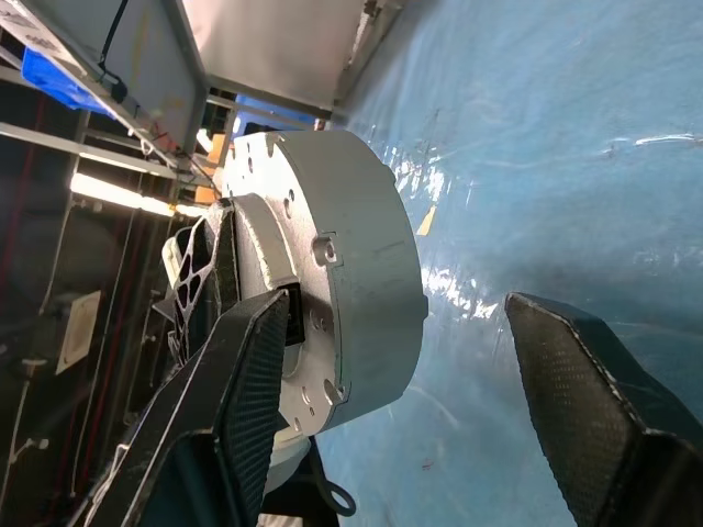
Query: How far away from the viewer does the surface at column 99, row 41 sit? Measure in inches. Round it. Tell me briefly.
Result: Looks like 23 in.
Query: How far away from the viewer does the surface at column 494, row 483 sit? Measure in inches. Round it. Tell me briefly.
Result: Looks like 8 in.
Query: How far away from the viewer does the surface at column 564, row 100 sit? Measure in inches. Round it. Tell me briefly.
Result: Looks like 8 in.
